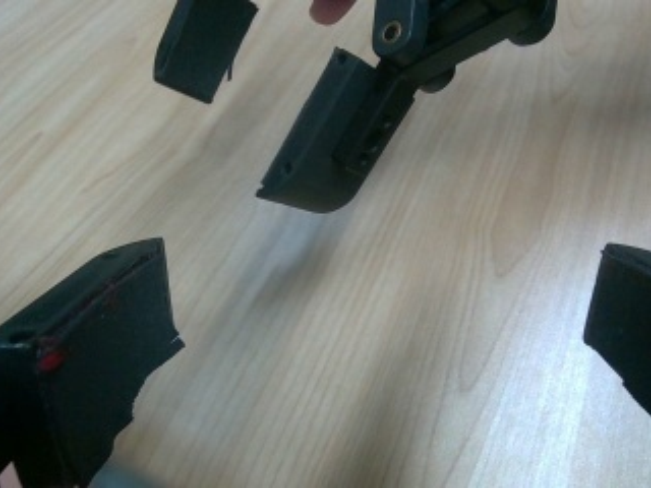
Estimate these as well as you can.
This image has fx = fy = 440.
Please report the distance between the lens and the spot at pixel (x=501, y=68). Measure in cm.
28.0
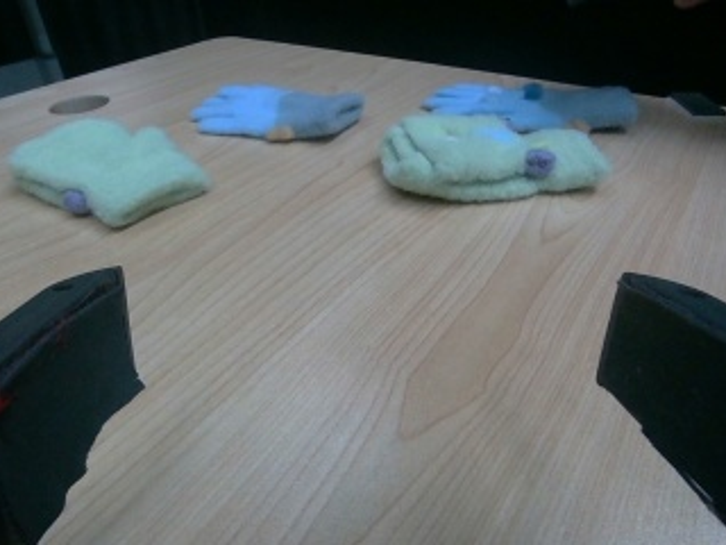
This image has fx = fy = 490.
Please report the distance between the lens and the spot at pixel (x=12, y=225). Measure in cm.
24.4
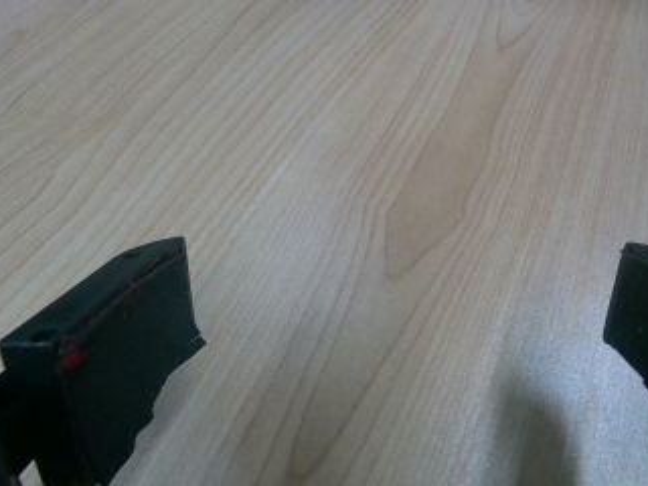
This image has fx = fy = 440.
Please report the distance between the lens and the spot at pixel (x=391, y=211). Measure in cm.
14.4
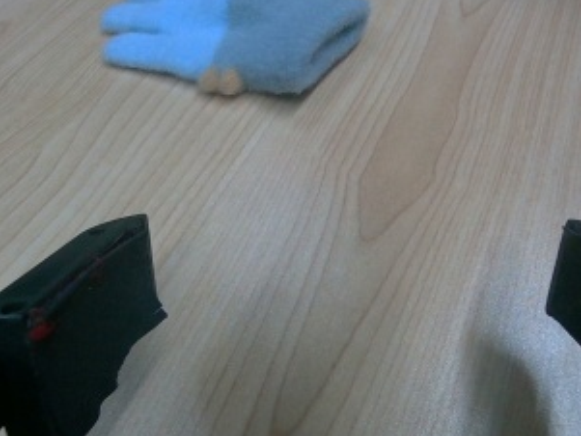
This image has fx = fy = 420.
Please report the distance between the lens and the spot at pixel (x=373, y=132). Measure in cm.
15.2
